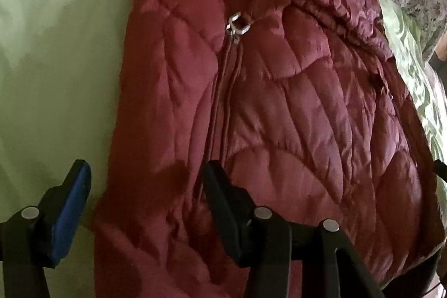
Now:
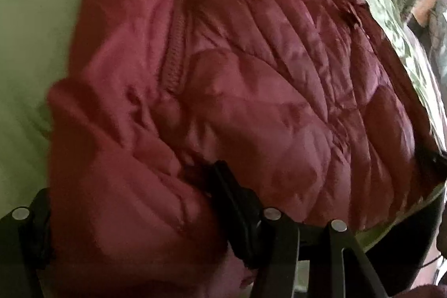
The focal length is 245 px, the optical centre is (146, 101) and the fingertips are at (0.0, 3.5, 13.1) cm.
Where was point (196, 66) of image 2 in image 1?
[230, 172]
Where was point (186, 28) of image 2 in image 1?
[224, 126]
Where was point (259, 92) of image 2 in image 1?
[284, 191]
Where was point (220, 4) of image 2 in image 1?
[257, 92]
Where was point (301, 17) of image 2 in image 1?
[333, 94]
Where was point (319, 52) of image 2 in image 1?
[344, 132]
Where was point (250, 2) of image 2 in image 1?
[286, 87]
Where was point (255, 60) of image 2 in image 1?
[285, 155]
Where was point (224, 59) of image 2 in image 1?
[256, 158]
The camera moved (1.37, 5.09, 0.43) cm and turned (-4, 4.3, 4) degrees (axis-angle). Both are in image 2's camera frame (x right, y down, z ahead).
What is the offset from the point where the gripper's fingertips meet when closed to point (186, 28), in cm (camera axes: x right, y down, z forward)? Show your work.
In image 1: (224, 126)
Lens distortion: small
Corrected for the turn = (224, 126) rotated by (4, -4.3, -4) degrees = (205, 104)
Disparity in y = 104 - 28 = 76 px
Pixels from centre = 104 - 101 = 3 px
Depth = (focal length * move down - pixels from centre * move ahead) / disparity = (245 * 5.09 - 3 * 0.43) / 76 = (1247.05 - 1.29) / 76 = 1245.76 / 76 = 16.4 cm
Right of the camera: about 2.8 cm
Down from the camera: about -5.1 cm
Offset = (right, down, depth) - fingertips = (2.8, -5.1, 16.4) - (0.0, 3.5, 13.1) = (2.8, -8.6, 3.3) cm
Is that point where the fingertips would close? no
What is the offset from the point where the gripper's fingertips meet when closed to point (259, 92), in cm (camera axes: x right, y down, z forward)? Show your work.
In image 1: (284, 191)
Lens distortion: too large to triangulate
Estimated depth: about 14.8 cm
Right of the camera: about 7.4 cm
Down from the camera: about -0.6 cm
Offset = (right, down, depth) - fingertips = (7.4, -0.6, 14.8) - (0.0, 3.5, 13.1) = (7.4, -4.1, 1.7) cm
Is that point where the fingertips would close? no
